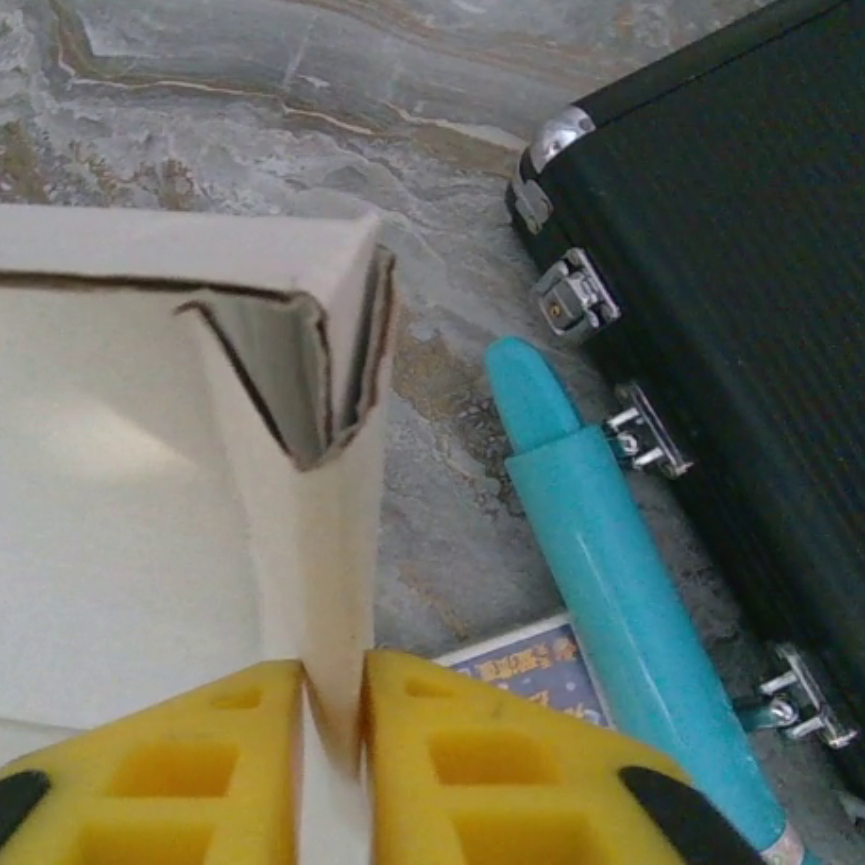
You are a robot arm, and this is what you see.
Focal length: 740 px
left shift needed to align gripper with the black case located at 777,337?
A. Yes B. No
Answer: B.
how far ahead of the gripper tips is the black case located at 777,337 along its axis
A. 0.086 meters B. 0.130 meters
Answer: B.
